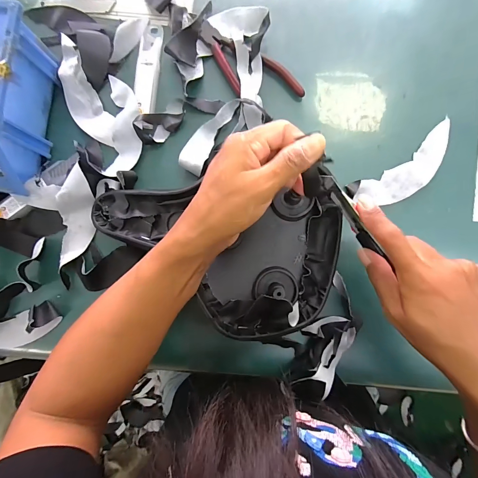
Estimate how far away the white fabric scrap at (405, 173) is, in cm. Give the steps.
Edges: (349, 194), (450, 123)
Physical span ≈ 13.8 cm
Apparent span = sqrt((450 - 349)^2 + (194 - 123)^2) = 123 px
Focal length ≈ 280 px
Distance from the camera = focal length * physical span / apparent span = 280 * 13.8 / 123 = 31.4 cm
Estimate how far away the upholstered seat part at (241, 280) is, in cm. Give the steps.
Edges: (91, 217), (340, 249)
Physical span ≈ 24.0 cm
Apparent span = sqrt((340 - 91)^2 + (249 - 217)^2) = 251 px
Distance from the camera = focal length * physical span / apparent span = 280 * 24.0 / 251 = 26.8 cm
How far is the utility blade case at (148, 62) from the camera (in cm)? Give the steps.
Edges: (153, 24), (142, 113)
Physical span ≈ 10.5 cm
Apparent span = sqrt((153 - 142)^2 + (113 - 24)^2) = 90 px
Distance from the camera = focal length * physical span / apparent span = 280 * 10.5 / 90 = 32.7 cm
